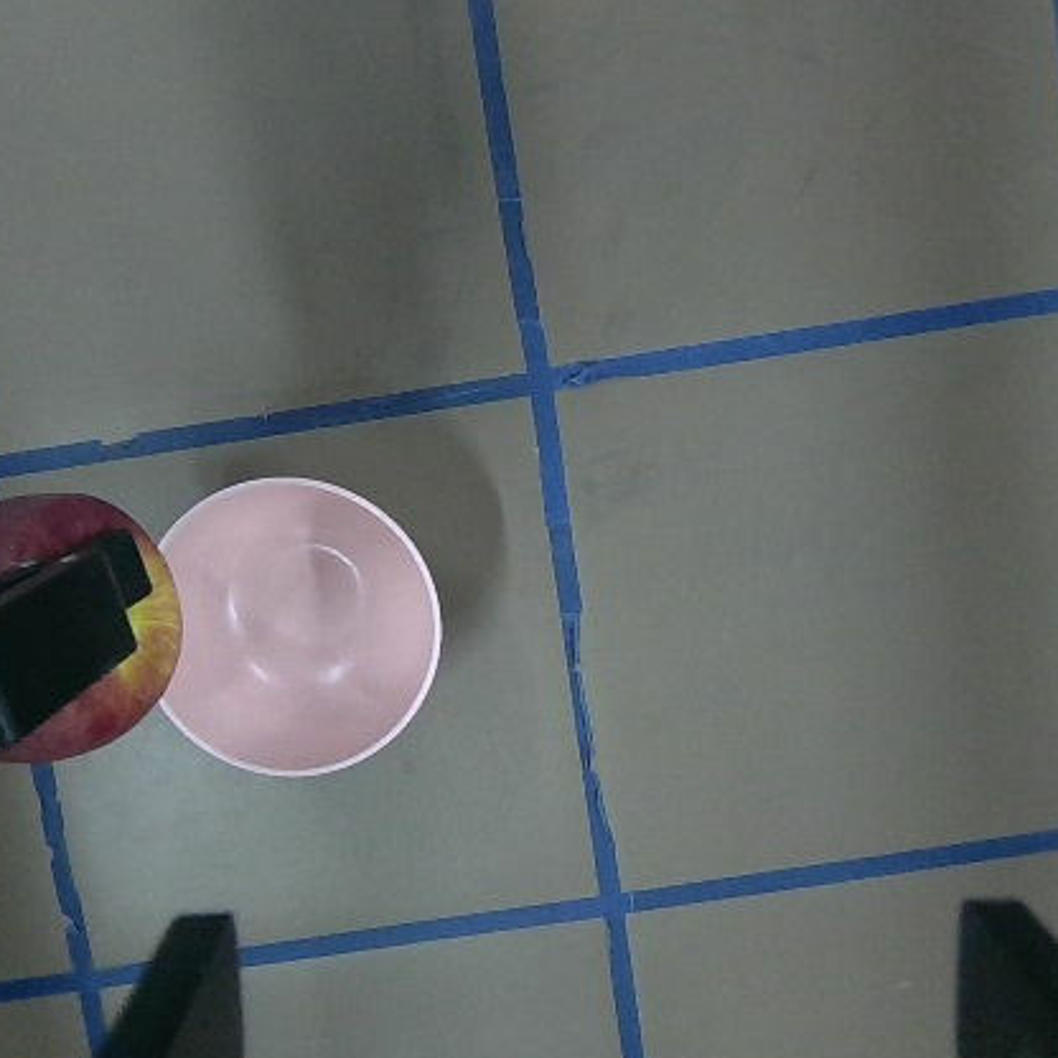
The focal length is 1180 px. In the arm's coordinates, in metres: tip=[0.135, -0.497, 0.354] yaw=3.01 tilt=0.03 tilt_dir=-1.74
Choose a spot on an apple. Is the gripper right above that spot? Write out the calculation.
Apple: at (31, 530)
Where the gripper would land: (538, 582)
Offset right in the image ~ -0.142 m
Offset up in the image ~ 0.043 m
Image right, in the arm's axes = (cos(yaw), sin(yaw)) = (cos(3.01), sin(3.01)) = (-0.991, 0.131)
Image up, in the arm's axes = (-sin(yaw), cos(yaw)) = (-0.131, -0.991)
Move = offset right * image right + offset up * image up = -0.142 * (-0.991, 0.131) + 0.043 * (-0.131, -0.991) = (0.135, -0.061) m
New position = tip + move = (0.135, -0.497) + (0.135, -0.061) = (0.270, -0.558) m
Length of the move = sqrt(0.135**2 + (-0.061)**2) = 0.148 m
Lined up (within 0.02 m)? 0.148 >= 0.02, so no
